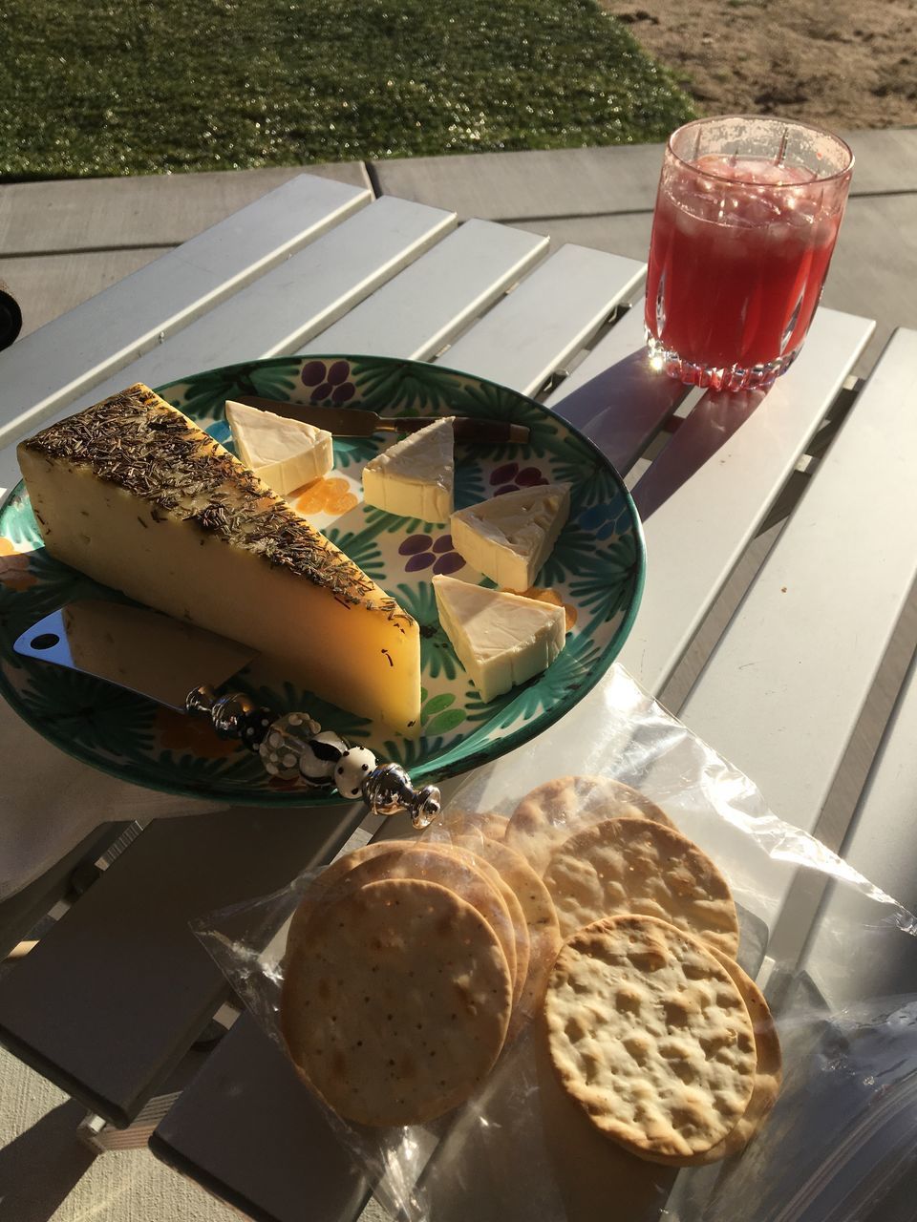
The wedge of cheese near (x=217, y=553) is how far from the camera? Maybe 0.543 meters.
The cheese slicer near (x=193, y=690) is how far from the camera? Maybe 0.489 meters.
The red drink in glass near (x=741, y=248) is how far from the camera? Maybe 0.611 meters.
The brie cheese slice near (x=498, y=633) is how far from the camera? Maybe 0.512 meters.
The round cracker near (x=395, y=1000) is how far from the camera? Maybe 0.437 meters.
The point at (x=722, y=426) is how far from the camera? Maybe 0.664 meters.
